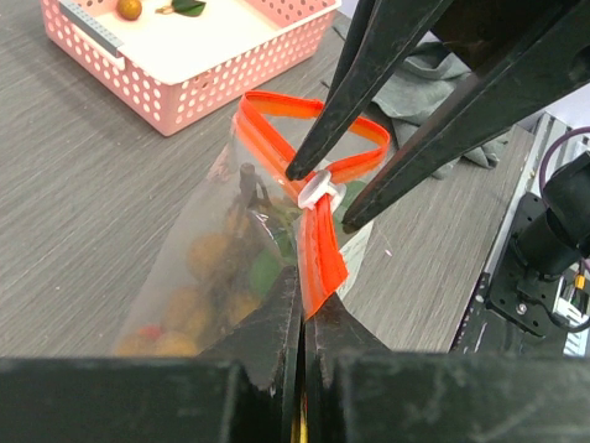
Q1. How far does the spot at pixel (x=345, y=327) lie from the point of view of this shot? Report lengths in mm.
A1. 97

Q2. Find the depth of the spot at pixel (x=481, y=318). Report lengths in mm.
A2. 485

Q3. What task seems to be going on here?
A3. Two grippers seem to be working the slider of a zip-top bag to open or close it.

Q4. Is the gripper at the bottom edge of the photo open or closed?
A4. It is closed, with its fingers pressed together.

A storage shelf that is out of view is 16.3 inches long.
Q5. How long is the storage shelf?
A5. The storage shelf is 16.3 inches long.

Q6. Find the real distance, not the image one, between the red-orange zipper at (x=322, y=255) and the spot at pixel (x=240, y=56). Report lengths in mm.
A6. 416

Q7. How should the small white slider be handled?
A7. Grip it gently on both sides and move it steadily along the track without yanking.

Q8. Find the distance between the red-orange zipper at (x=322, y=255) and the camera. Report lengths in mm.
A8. 123

